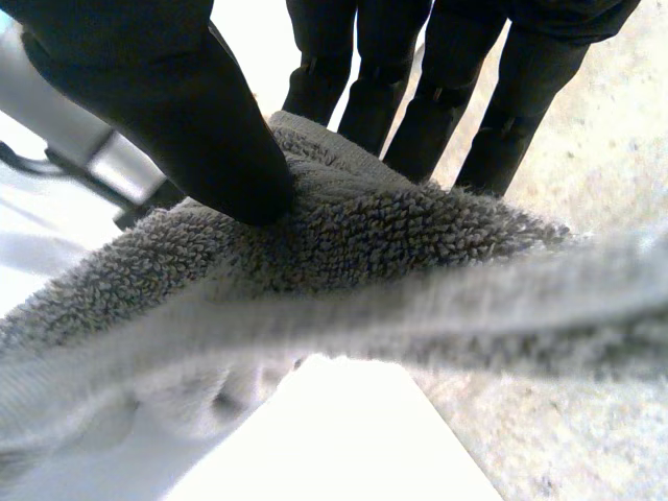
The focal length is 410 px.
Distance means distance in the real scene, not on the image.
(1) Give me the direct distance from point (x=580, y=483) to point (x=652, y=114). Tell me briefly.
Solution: Around 58.0 cm.
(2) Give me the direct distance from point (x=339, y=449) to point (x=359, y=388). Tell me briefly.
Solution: Around 14.7 cm.
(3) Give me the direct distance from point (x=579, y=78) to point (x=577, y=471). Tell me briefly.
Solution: Around 64.6 cm.
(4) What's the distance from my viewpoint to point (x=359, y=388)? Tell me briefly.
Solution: 62.7 cm or so.
